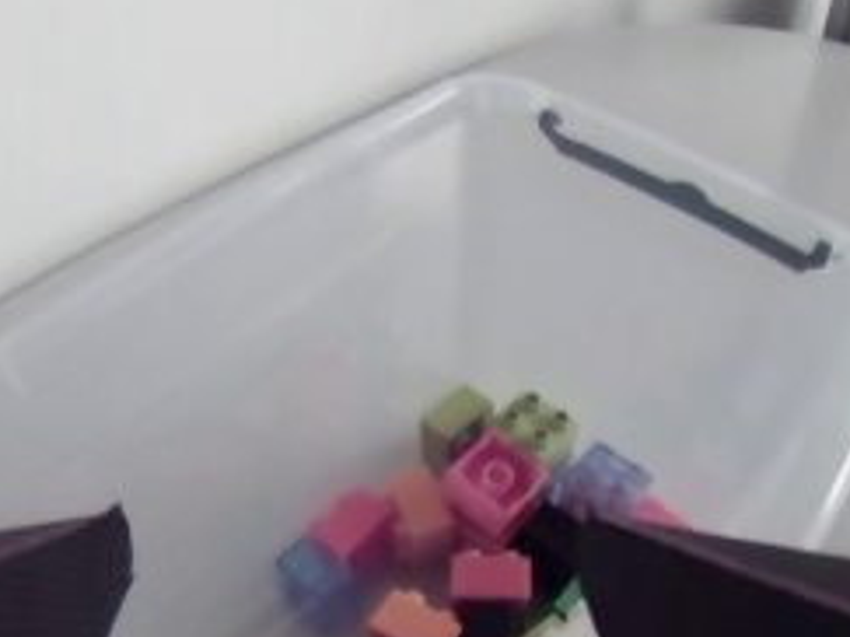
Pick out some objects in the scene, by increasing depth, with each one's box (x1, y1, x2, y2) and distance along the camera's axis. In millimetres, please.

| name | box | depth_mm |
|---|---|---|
| pink toy brick | [451, 550, 532, 606] | 299 |
| blue toy brick | [276, 539, 360, 634] | 302 |
| pink toy brick | [385, 466, 458, 567] | 315 |
| pink toy brick | [308, 490, 395, 570] | 317 |
| pink toy brick | [441, 434, 546, 546] | 318 |
| blue toy brick | [549, 444, 651, 518] | 319 |
| green toy brick | [493, 392, 577, 472] | 333 |
| green toy brick | [420, 385, 493, 476] | 356 |

